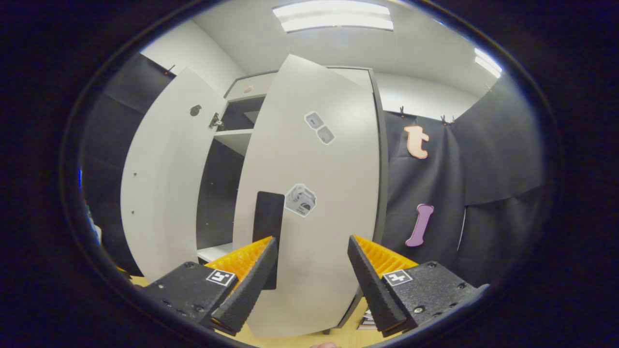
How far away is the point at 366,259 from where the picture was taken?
0.097 m

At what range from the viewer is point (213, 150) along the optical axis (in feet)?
1.441

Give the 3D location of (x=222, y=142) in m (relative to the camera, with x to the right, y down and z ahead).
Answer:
(-0.305, -0.142, 0.469)

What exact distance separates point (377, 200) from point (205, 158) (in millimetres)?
496

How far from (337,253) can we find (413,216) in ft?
2.256

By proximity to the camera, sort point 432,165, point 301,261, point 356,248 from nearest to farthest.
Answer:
point 356,248
point 301,261
point 432,165

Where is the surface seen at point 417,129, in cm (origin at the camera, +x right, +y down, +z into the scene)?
(73.4, -37.3, 81.9)

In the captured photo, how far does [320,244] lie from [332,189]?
118mm

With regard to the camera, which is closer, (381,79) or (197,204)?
(197,204)

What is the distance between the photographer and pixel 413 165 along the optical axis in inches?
30.07

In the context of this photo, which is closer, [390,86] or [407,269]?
[407,269]

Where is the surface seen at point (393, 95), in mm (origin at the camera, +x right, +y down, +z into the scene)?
(754, -844, 1056)

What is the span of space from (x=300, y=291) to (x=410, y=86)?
81.68 inches

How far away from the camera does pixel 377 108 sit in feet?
1.068

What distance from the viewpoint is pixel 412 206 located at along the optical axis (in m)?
0.711

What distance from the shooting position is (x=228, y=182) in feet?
1.803

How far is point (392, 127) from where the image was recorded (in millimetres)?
876

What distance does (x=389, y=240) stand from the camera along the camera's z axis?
2.304ft

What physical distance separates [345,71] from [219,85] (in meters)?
1.678

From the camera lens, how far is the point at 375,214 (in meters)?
0.272

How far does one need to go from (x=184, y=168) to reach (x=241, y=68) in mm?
2092

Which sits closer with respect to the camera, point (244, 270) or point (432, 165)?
point (244, 270)

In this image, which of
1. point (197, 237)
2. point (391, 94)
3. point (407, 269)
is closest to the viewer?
point (407, 269)
